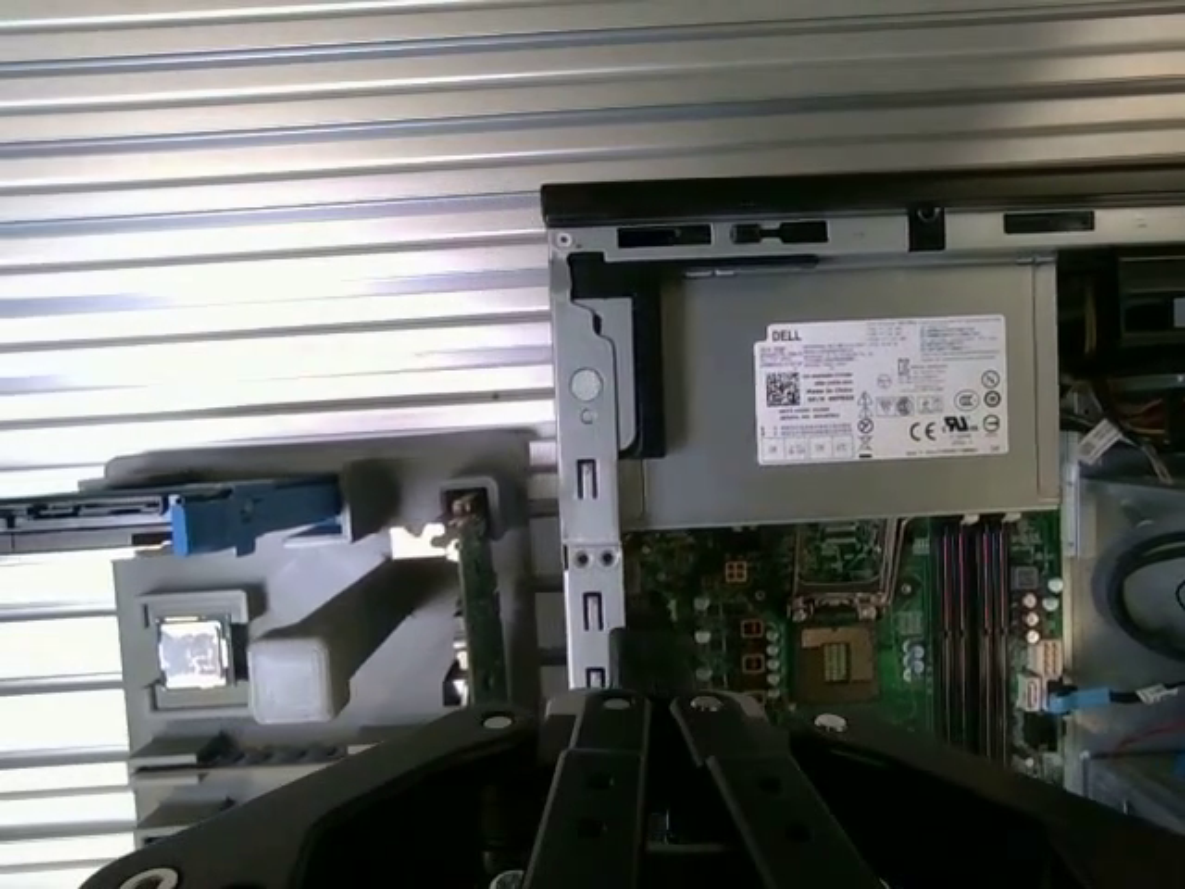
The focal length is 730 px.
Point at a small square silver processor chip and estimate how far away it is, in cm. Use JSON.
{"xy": [191, 643], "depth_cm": 36.4}
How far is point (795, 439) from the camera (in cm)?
22.3
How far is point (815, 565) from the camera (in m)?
0.368
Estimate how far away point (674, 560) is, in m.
0.367
